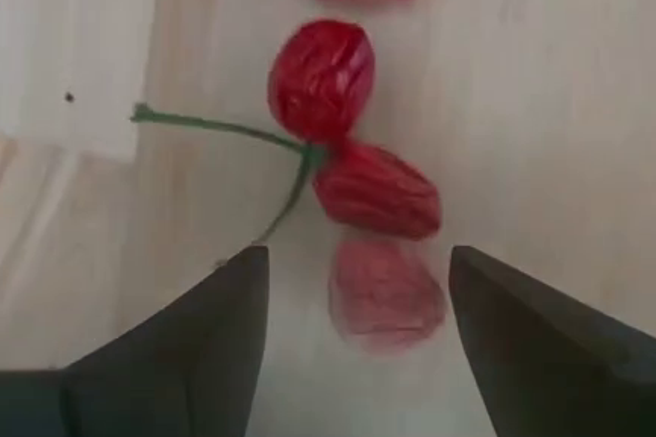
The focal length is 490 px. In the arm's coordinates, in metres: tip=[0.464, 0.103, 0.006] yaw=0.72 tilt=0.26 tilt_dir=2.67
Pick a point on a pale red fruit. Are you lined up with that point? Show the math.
Pale red fruit: pixel (387, 292)
Going straight down, the gripper lands at: (367, 259)
Offset right in the image ≈ 0.004 m
Offset up in the image ≈ -0.006 m
Image right, in the arm's axes = (cos(yaw), sin(yaw)) = (cos(0.72), sin(0.72)) = (0.752, 0.659)
Image up, in the arm's axes = (-sin(yaw), cos(yaw)) = (-0.659, 0.752)
Move = offset right × image right + offset up × image up = 0.004 × (0.752, 0.659) + (-0.006) × (-0.659, 0.752) = (0.007, -0.002) m
Goal = tip + move = (0.464, 0.103) + (0.007, -0.002) = (0.471, 0.101) m
Length of the move = √(0.007² + (-0.002)²) = 0.007 m
Lined up (within 0.02 m)? 0.007 < 0.02, so yes
